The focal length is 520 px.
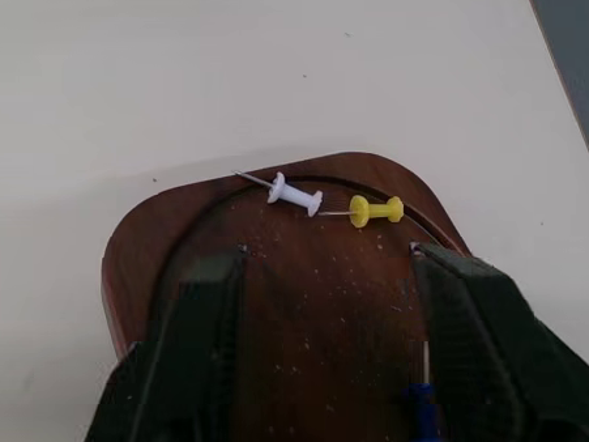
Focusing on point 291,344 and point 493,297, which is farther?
point 291,344

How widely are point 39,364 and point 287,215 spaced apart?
6.8cm

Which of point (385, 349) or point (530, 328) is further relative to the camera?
point (385, 349)

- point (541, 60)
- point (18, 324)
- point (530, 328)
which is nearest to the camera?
point (530, 328)

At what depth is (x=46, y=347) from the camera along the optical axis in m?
0.11

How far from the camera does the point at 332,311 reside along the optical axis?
128 mm

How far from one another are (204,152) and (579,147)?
154mm

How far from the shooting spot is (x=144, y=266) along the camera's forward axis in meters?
0.11

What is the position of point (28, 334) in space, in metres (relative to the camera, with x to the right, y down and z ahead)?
(-0.057, 0.024, 0.108)

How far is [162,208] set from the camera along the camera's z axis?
0.404ft

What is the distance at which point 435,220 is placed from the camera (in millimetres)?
150

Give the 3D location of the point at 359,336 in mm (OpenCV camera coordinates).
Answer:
(16, 28, 127)

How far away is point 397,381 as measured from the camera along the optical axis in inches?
4.87

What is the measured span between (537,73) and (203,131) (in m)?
0.15

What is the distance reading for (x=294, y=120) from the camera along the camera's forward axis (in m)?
0.16

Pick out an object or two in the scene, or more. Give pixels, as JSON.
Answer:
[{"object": "tray", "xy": [284, 332]}]

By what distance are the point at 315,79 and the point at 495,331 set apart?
5.00 inches

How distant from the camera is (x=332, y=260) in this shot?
13.5 cm
